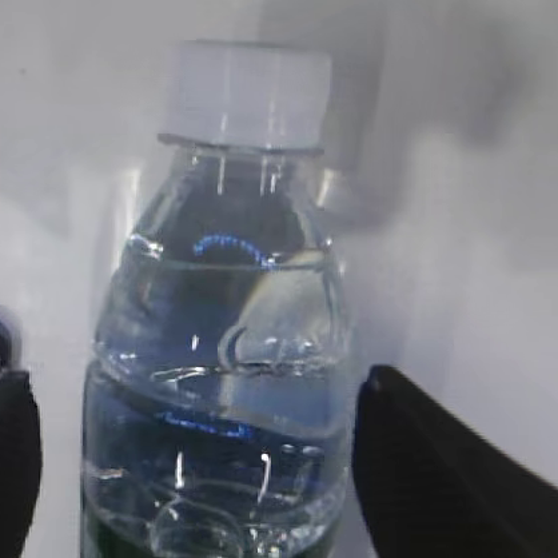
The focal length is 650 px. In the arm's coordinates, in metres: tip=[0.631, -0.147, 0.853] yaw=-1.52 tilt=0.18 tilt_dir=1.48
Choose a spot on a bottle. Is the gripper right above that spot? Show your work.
Bottle: pixel (220, 381)
Where the gripper would land: (195, 376)
Gap right in the image ≈ 0.005 m
Gap up in the image ≈ -0.001 m
Image right, in the arm's axes = (cos(yaw), sin(yaw)) = (cos(-1.52), sin(-1.52)) = (0.051, -0.999)
Image up, in the arm's axes = (-sin(yaw), cos(yaw)) = (0.999, 0.051)
Move = gap right × image right + gap up × image up = 0.005 × (0.051, -0.999) + (-0.001) × (0.999, 0.051) = (-0.001, -0.005) m
New position = tip + move = (0.631, -0.147) + (-0.001, -0.005) = (0.630, -0.152) m
Length of the move = √((-0.001)² + (-0.005)²) = 0.005 m
Lined up (within 0.02 m)? 0.005 < 0.02, so yes
